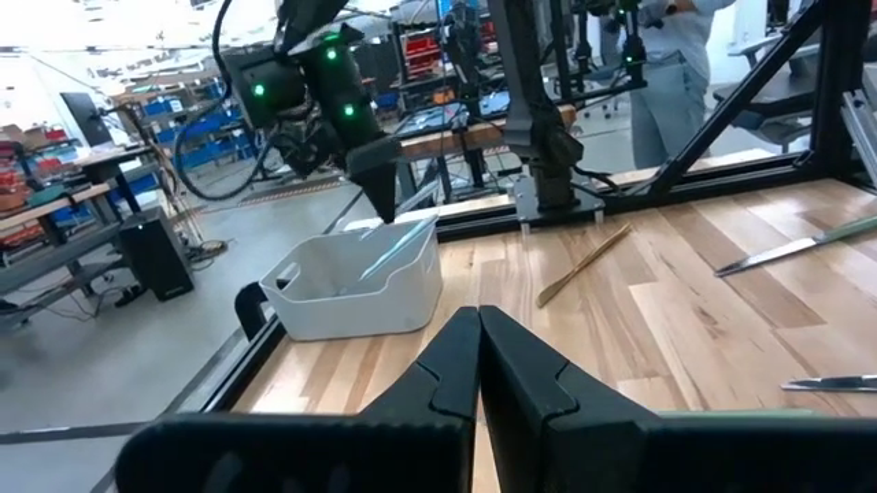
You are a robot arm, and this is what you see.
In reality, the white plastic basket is 20.3 centimeters wide.
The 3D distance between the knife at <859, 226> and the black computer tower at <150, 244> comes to 381.8 centimeters.
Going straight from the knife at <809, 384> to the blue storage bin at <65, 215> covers 448.9 centimeters.
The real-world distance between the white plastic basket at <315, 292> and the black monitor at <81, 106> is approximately 441.2 centimeters.
